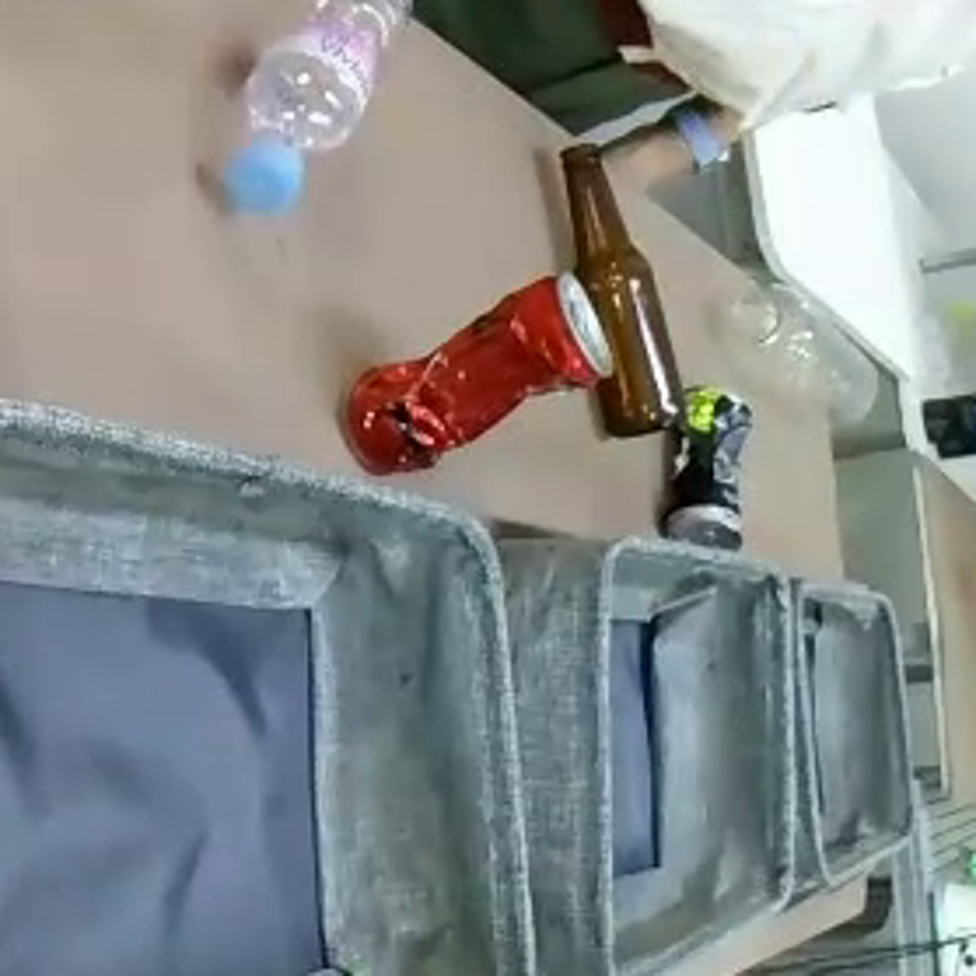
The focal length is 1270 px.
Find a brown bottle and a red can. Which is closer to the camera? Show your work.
Brown bottle: at (620, 264), depth: about 78.7 cm
Red can: at (418, 407), depth: about 57.3 cm
Compare the depths: 57.3 < 78.7
Closer to the camera: red can
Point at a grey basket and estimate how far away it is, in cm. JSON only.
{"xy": [148, 704], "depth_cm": 45.9}
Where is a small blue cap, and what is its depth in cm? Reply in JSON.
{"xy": [264, 180], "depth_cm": 50.3}
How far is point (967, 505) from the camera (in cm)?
235.8
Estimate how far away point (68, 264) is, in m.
0.45
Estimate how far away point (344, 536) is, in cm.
52.7
